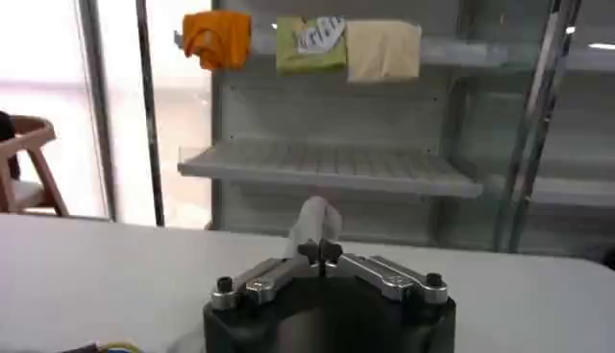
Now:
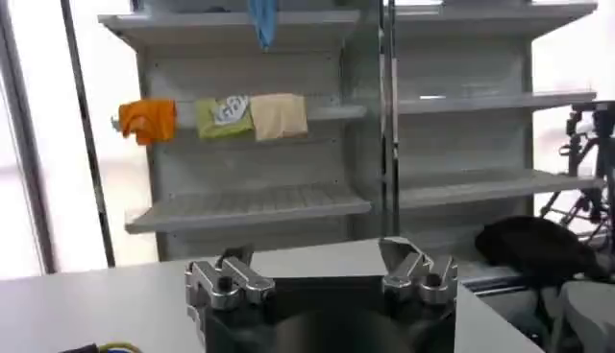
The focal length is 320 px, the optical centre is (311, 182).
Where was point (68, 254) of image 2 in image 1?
[126, 183]
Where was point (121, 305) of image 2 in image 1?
[131, 307]
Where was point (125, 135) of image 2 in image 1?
[187, 55]
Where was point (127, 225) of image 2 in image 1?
[180, 165]
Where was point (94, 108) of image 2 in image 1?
[163, 28]
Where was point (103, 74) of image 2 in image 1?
out of view
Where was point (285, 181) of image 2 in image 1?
[366, 141]
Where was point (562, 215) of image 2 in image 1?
out of view
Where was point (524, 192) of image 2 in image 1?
out of view
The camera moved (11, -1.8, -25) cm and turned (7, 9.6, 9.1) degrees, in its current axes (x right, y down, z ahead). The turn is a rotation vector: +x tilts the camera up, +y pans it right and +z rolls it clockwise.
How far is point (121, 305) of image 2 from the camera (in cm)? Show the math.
Same point in image 1: (131, 307)
Lens distortion: small
Without the rotation = (131, 307) rotated by (-7, -9.6, -9.1) degrees = (67, 411)
Disparity in y = 411 - 305 = 106 px
Pixels from centre = 411 - 182 = 229 px
Depth = (focal length * move down - pixels from centre * move ahead) / disparity = (320 * (-1.8) - 229 * (-25)) / 106 = (-576 - (-5725)) / 106 = 5149 / 106 = 48.6 cm
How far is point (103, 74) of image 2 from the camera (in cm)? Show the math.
Same point in image 1: out of view, so can't triangulate
Depth ≈ 158.2 cm
